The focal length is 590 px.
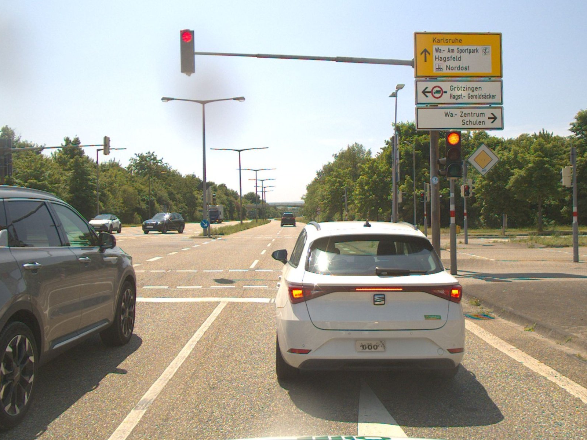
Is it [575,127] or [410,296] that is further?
[575,127]

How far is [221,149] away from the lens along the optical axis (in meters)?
70.0

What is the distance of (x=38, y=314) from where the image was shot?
15.4 feet

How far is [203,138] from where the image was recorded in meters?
40.4

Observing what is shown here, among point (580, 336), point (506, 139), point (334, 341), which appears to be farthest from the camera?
point (506, 139)

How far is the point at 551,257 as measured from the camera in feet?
66.7

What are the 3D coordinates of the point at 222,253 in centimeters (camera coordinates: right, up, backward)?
(-280, -127, -2366)

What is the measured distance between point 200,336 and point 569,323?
15.4 feet

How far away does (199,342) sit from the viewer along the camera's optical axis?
23.7ft

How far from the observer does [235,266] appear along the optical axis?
1783 centimetres

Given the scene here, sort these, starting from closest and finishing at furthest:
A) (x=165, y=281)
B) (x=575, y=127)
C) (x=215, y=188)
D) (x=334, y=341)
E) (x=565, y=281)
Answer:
(x=334, y=341) → (x=565, y=281) → (x=165, y=281) → (x=215, y=188) → (x=575, y=127)

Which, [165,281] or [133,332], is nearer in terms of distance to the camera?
[133,332]

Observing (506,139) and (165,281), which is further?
(506,139)

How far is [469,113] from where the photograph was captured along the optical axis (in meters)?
16.9

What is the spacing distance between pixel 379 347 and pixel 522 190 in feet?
150

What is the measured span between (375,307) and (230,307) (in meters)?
5.47

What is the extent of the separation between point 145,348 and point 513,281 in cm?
852

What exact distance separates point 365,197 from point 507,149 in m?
16.6

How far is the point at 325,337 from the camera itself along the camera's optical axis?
4720 millimetres

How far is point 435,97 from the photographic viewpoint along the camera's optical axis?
1683 centimetres

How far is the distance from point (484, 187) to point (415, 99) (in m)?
43.4

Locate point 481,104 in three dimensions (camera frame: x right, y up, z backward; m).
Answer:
(5.44, 3.18, -16.93)

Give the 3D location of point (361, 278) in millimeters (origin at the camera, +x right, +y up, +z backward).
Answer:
(556, -453, -4823)
